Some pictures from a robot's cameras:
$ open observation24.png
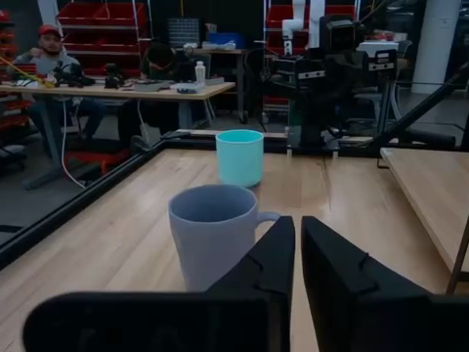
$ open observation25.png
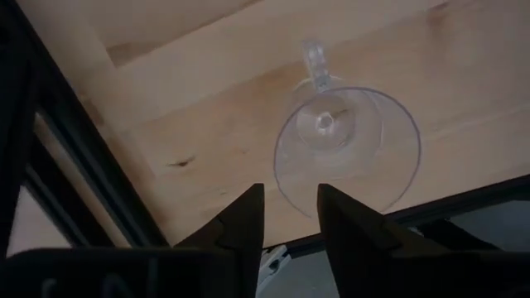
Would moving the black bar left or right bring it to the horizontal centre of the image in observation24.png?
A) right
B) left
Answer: B)
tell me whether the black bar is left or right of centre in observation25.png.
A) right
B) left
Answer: B)
